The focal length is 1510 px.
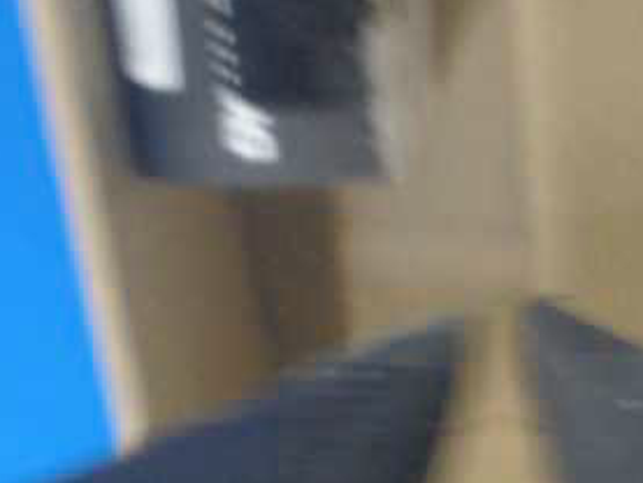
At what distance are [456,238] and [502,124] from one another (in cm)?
2.8

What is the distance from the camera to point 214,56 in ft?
0.892

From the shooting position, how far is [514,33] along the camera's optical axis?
1.017ft

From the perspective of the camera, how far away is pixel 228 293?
0.329 metres

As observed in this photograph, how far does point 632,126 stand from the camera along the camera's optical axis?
311mm

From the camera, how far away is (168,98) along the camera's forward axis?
27.7cm

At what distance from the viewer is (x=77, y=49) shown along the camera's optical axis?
267 mm

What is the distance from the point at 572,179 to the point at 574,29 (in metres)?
0.033

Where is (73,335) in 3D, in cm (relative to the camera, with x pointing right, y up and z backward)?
(-5.8, -2.2, -36.3)

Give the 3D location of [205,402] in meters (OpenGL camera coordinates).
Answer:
(-0.024, -0.033, -0.312)

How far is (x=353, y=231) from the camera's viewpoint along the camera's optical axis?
1.098ft

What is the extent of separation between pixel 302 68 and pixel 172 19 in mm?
25

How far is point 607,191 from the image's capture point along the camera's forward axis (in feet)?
1.040

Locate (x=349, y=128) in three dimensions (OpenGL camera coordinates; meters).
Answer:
(0.005, 0.020, -0.270)

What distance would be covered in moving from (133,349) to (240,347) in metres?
0.054

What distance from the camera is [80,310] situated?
360 mm

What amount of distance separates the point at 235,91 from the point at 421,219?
71 millimetres
